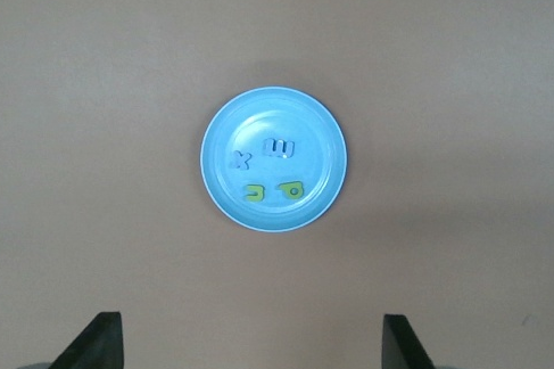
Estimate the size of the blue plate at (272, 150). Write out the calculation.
Actual size ≈ 19.9 cm
Edges: (200, 159), (346, 159)
Size in the image = 346 − 200 = 146 px
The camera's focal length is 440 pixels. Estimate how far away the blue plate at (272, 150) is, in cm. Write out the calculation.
Distance from the camera = focal length × actual size ÷ size in the image = 440 × 19.9 ÷ 146 = 60.0 cm
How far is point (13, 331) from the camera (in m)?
0.657
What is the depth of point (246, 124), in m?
0.614
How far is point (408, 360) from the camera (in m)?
0.119
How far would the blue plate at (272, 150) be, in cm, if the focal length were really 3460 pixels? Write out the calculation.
Distance from the camera = focal length × actual size ÷ size in the image = 3460 × 19.9 ÷ 146 = 471.6 cm
